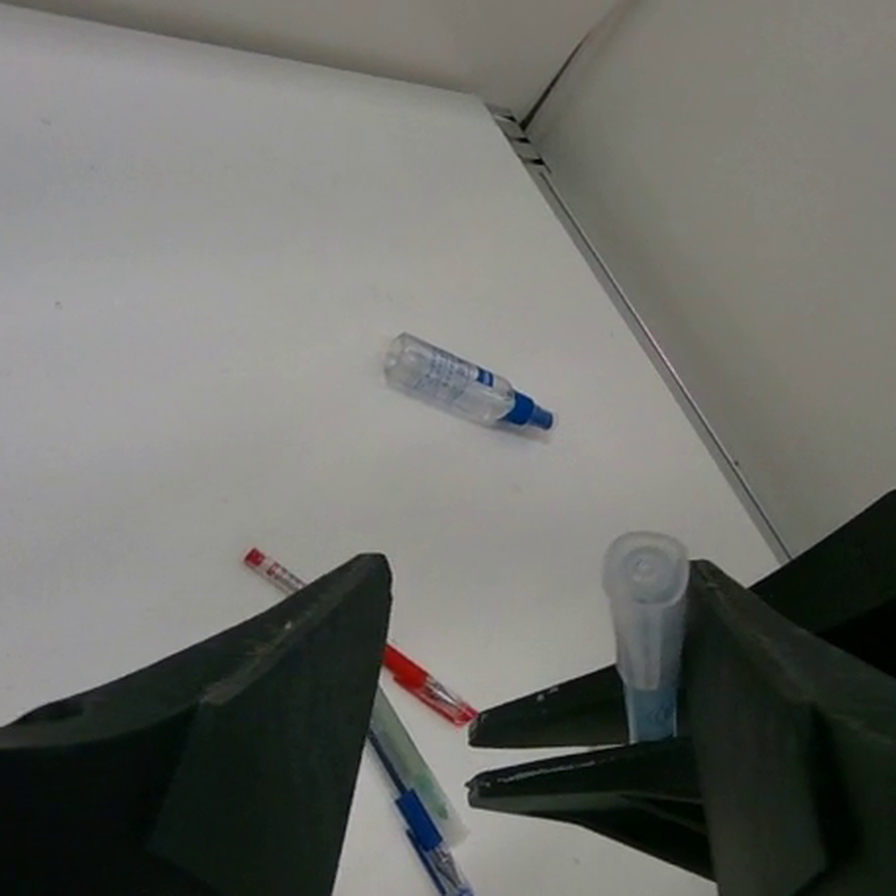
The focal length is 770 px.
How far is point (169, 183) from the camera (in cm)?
46.8
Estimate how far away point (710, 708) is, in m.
0.112
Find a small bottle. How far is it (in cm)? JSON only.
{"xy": [423, 372], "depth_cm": 49.9}
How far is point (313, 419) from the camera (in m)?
0.454
